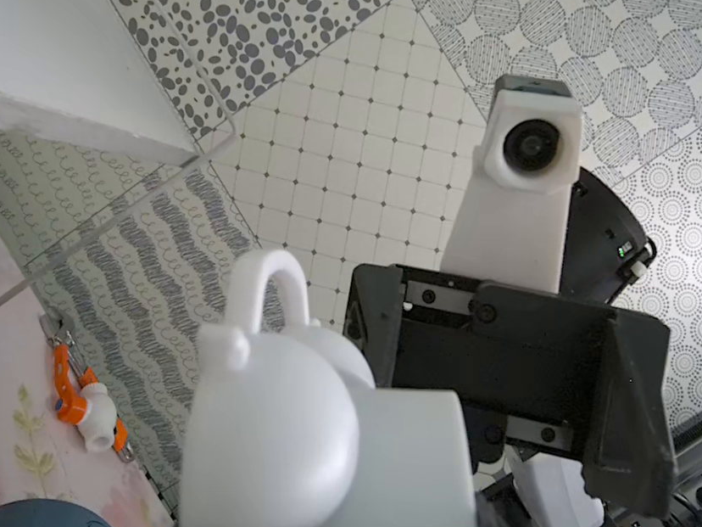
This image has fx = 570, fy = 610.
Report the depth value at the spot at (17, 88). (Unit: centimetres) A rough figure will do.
13 centimetres
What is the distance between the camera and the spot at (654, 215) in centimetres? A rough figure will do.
77 centimetres
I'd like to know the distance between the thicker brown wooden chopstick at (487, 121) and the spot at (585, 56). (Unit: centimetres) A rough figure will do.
Not in the image
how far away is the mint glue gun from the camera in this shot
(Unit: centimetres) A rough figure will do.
Mint glue gun not found
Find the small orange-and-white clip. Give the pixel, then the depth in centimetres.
(80, 398), 64 centimetres
